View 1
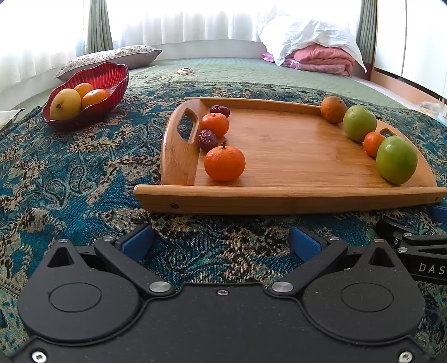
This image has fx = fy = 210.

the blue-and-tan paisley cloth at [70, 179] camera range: 7.9 in
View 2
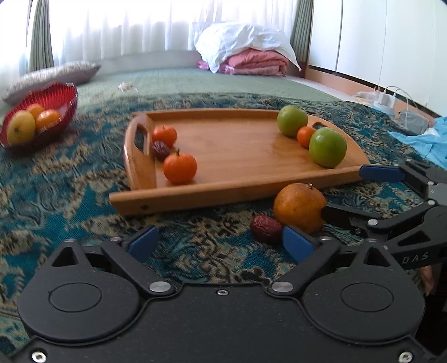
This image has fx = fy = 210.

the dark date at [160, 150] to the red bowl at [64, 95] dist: 14.3 in
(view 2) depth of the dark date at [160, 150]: 9.9 in
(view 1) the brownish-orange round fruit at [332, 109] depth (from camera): 12.2 in
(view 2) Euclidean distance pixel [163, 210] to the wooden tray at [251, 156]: 5.9 in
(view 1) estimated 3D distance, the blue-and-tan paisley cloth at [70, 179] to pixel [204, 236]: 7.1 in
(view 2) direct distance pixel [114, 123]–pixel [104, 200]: 9.5 in
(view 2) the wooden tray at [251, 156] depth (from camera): 11.2 in
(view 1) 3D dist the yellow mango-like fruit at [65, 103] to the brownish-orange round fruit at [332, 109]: 18.8 in
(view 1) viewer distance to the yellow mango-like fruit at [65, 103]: 11.2 in
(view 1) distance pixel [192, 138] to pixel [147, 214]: 4.5 in
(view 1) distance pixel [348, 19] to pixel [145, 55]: 66.2 in
